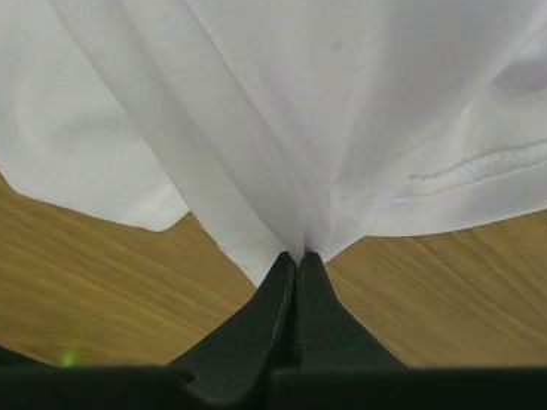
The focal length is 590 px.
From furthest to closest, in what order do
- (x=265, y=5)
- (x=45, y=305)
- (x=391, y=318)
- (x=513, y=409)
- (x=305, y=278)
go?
(x=391, y=318) → (x=45, y=305) → (x=265, y=5) → (x=305, y=278) → (x=513, y=409)

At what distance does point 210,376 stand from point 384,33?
0.392 ft

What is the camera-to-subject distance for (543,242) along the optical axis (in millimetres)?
257

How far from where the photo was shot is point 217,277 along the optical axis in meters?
0.261

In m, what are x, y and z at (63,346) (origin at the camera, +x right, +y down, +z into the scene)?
(-0.100, 0.068, 0.291)

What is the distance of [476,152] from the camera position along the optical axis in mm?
180

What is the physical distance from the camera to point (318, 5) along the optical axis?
0.163 metres

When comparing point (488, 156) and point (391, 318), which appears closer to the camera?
point (488, 156)

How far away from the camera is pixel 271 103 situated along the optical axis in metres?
0.172

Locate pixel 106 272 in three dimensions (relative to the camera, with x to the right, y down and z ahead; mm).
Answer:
(-70, 28, 254)

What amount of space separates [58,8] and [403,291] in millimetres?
190

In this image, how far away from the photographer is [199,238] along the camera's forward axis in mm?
243

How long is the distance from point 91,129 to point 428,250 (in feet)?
0.486

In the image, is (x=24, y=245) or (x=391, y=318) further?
(x=391, y=318)

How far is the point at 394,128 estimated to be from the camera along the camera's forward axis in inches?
6.82

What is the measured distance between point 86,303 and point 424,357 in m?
0.177

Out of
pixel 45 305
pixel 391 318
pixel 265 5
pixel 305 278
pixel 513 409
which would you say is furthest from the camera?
pixel 391 318

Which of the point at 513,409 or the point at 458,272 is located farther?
the point at 458,272

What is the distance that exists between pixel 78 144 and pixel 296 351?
0.441 feet

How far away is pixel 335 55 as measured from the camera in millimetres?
169

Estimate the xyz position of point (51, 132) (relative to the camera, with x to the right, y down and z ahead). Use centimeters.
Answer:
(-7.1, -2.3, 19.3)

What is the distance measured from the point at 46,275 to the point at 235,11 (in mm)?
148

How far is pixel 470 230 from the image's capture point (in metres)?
0.248
